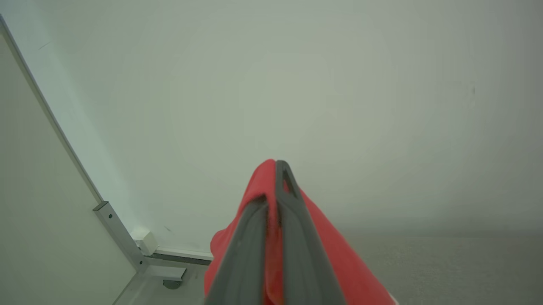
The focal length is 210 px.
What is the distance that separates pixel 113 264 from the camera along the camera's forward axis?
0.649m

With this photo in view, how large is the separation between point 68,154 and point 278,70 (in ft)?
2.022

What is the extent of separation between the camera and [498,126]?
1.249ft

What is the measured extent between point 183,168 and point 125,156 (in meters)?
0.209

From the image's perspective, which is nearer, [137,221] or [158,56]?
[158,56]

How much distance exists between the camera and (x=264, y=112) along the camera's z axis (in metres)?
0.487

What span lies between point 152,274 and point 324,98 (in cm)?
83.2

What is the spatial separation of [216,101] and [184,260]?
2.063 feet

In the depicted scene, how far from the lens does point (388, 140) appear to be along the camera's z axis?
448 millimetres

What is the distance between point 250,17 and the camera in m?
0.400

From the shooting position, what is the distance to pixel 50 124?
1.675 ft

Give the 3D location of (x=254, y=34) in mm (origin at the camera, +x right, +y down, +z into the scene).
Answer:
(-35, -262, 414)

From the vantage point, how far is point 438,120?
40.7 centimetres

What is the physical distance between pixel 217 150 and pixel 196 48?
24.7 cm

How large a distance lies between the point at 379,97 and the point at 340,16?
17.1cm

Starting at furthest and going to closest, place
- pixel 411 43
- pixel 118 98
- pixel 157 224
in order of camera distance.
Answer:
pixel 157 224 > pixel 118 98 > pixel 411 43

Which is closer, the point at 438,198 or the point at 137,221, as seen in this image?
the point at 438,198

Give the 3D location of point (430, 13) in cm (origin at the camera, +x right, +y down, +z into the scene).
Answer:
(27.5, -25.8, 33.7)

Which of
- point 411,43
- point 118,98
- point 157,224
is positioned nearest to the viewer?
point 411,43

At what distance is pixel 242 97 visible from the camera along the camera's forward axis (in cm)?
48.3

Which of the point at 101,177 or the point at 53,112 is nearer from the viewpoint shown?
the point at 53,112

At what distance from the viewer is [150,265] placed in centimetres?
77.1

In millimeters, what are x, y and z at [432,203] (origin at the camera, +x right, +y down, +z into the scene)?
(383, 99, 477)
